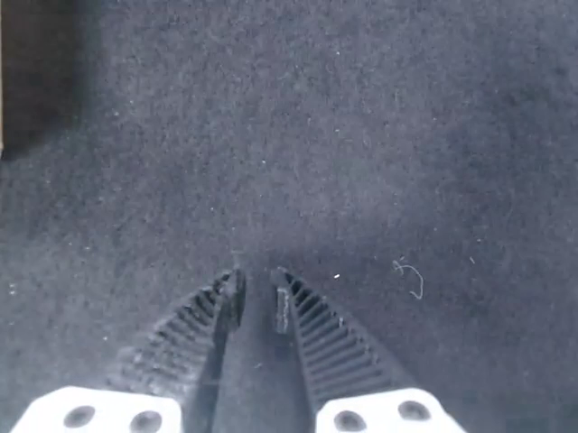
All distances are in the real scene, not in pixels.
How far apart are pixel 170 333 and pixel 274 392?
5.8 cm

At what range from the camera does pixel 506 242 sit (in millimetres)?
148

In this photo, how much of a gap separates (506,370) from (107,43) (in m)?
0.184

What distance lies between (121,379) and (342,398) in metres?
0.044

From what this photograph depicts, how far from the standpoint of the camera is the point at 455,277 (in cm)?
14.6

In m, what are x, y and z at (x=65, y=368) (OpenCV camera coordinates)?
(-0.071, 0.051, 0.135)

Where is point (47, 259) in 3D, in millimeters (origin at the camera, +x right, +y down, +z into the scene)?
(-79, 16, 138)

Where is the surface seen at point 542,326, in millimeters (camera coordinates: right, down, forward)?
(92, 40, 146)

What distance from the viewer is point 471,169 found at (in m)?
0.150

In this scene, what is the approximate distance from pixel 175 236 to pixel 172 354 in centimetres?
5.8

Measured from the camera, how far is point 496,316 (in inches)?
5.74

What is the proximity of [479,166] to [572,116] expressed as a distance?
0.135 ft

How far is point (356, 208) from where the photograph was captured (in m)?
0.147

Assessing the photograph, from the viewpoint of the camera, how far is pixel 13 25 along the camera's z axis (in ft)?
0.480

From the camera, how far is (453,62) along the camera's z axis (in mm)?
152

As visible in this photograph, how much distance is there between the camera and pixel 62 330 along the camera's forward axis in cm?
13.6

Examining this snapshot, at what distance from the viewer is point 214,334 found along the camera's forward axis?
9.8 centimetres

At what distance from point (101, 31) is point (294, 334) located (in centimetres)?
12.7
